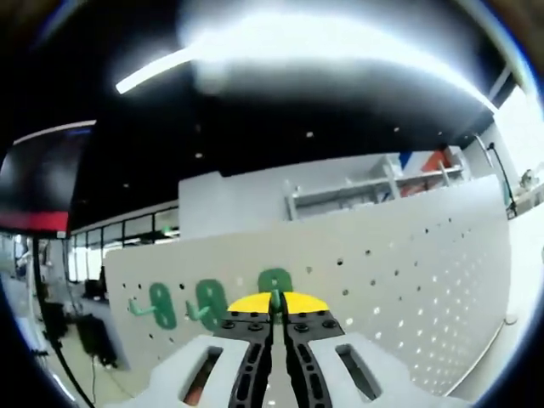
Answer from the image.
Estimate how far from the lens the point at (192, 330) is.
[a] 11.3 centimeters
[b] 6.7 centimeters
a
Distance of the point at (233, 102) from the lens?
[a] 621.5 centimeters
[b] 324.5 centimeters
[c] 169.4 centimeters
c
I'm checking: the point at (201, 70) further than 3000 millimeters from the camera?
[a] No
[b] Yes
a
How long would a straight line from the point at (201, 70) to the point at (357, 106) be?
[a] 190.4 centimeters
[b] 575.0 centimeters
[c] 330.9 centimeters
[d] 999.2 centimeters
a
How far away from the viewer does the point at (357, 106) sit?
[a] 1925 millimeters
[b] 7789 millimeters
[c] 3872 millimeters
a
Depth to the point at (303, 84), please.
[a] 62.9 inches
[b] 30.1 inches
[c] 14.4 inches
a
